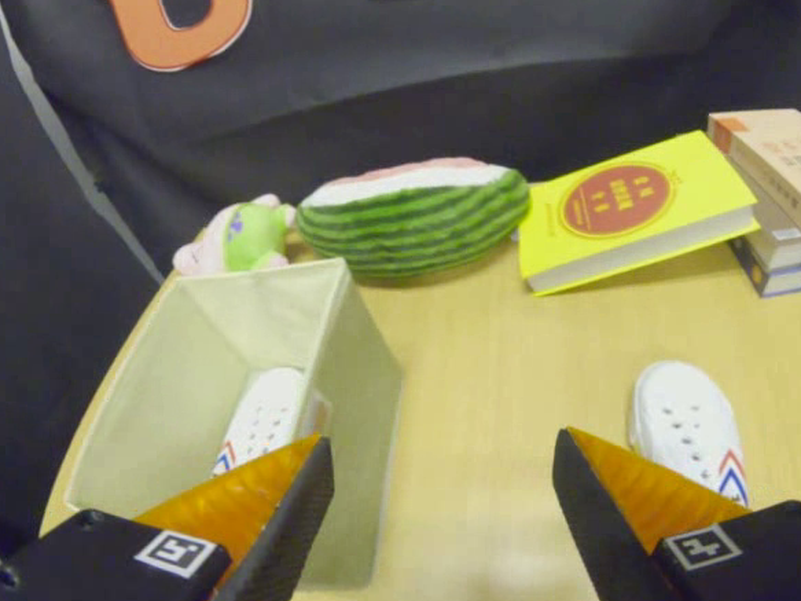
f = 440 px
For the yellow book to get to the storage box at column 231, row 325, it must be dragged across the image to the left.
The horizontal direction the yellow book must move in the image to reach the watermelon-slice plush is left.
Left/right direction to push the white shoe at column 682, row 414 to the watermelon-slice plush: left.
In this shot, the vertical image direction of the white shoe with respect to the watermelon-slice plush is down.
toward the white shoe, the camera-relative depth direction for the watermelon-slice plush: closer
